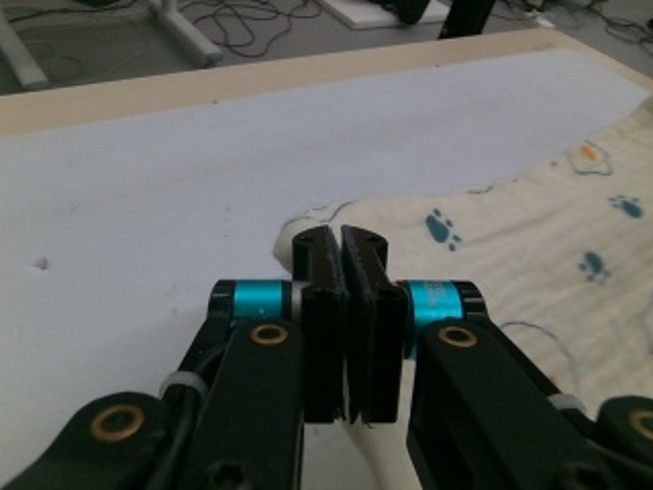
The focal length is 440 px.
what is distance of the spot at (x=423, y=442) to the camera
Give it in centimeters. Answer in JSON. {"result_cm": 8}
The spot at (x=421, y=66) further away than the spot at (x=141, y=388)? Answer in JSON. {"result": true}
Compute the depth of the spot at (x=564, y=297) in camera coordinates. Give it in centimeters. Answer in JSON. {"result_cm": 18}
Can you tell me whether the spot at (x=66, y=39) or the spot at (x=184, y=256) is closer to the camera? Answer in JSON. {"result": "spot at (x=184, y=256)"}
Compute the depth of the spot at (x=172, y=47) in camera coordinates. Give it in centimeters. Answer in JSON. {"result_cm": 161}
